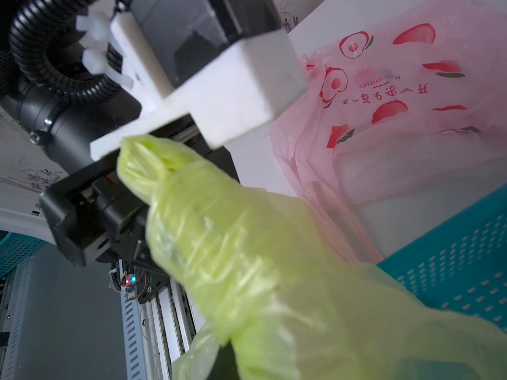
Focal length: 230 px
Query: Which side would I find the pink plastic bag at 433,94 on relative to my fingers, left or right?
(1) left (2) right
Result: (2) right
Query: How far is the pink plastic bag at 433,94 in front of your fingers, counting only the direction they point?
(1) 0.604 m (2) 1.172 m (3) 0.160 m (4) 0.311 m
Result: (4) 0.311 m
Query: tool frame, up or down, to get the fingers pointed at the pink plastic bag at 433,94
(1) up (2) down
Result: (1) up
